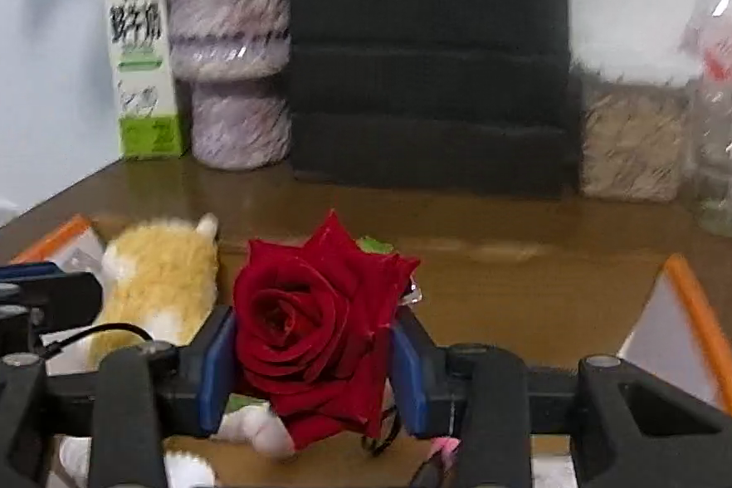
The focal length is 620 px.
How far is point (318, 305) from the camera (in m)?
0.13
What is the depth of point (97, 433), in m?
0.07
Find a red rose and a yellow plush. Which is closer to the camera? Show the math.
Red rose: at (313, 307), depth ≈ 13.3 cm
Yellow plush: at (161, 270), depth ≈ 29.1 cm
Comparison: 13.3 < 29.1
Answer: red rose
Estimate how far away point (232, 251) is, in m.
0.33
